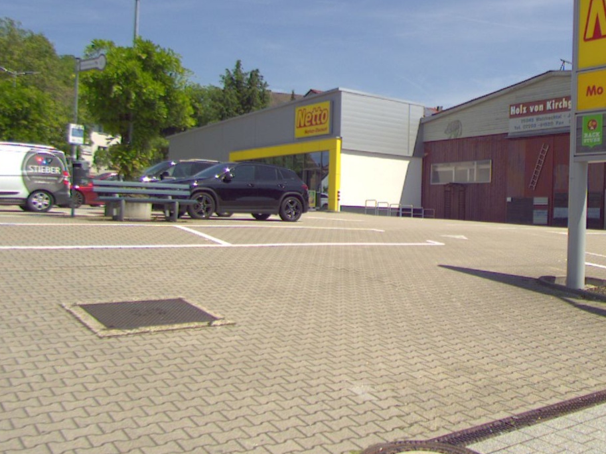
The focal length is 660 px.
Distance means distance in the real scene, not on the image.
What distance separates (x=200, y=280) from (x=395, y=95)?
33.1 metres

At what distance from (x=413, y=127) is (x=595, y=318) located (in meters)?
34.2

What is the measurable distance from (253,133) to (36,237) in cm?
3673

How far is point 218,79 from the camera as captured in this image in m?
75.2

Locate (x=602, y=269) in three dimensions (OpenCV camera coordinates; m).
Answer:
(5.49, 0.76, 11.45)

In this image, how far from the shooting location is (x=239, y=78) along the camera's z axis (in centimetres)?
7557

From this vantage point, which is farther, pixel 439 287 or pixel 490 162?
pixel 490 162

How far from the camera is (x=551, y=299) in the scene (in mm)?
8237

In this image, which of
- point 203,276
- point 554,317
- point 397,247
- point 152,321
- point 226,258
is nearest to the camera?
point 152,321

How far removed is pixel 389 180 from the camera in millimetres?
39882

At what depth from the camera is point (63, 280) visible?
26.0 ft

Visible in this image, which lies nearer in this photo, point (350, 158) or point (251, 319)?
point (251, 319)

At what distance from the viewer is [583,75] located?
9642 mm

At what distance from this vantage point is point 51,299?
697 cm

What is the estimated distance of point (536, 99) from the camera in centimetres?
3347

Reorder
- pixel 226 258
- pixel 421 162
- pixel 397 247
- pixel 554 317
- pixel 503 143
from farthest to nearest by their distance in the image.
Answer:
pixel 421 162, pixel 503 143, pixel 397 247, pixel 226 258, pixel 554 317

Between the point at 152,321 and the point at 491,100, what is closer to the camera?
the point at 152,321

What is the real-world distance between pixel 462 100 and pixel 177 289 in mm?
32661

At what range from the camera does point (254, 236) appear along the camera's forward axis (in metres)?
12.4

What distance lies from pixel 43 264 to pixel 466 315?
518 cm

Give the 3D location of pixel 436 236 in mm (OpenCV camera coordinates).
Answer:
(3073, 218, 14862)

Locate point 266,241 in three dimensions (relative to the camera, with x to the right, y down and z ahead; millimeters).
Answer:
(-605, 250, 11837)

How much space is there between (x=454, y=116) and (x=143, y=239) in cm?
3073
